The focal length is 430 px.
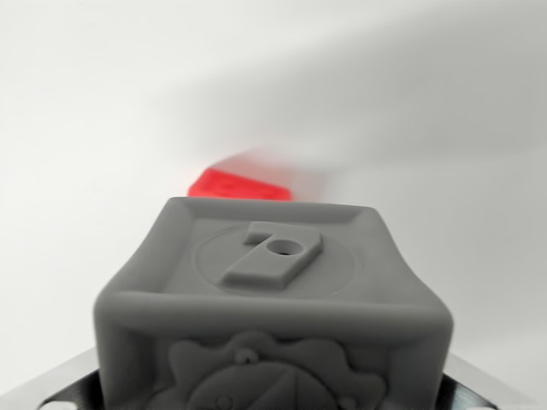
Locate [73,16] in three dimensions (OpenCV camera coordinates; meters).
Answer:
(-0.114, -0.104, 0.239)

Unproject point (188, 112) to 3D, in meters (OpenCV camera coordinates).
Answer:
(-0.054, -0.055, 0.254)

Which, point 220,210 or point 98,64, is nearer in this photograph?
point 220,210

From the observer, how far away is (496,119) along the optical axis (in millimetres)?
254

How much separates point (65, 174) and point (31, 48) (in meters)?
0.073

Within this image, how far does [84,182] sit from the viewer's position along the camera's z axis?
0.874ft

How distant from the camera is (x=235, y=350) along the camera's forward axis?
0.072 m

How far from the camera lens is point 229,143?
25.9cm

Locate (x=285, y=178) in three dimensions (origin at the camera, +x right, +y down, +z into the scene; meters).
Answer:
(0.003, -0.018, 0.265)

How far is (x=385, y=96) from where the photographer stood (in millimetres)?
251

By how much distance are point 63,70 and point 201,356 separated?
0.759ft

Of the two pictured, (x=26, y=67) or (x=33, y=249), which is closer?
(x=26, y=67)

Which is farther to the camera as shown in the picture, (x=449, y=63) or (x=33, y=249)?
(x=33, y=249)

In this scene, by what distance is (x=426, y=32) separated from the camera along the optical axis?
241 mm

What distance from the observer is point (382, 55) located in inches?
9.63

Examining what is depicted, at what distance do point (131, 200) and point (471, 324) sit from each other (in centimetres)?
23.7

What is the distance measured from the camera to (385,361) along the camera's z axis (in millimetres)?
75

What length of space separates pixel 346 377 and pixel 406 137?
206mm

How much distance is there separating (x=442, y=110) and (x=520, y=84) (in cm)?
4.6

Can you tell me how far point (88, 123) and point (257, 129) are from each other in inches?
3.91

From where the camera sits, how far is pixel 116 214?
27.2 centimetres

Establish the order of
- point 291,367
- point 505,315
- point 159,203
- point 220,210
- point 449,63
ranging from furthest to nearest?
point 505,315
point 159,203
point 449,63
point 220,210
point 291,367

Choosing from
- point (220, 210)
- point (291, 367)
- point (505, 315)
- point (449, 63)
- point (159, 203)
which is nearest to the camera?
point (291, 367)
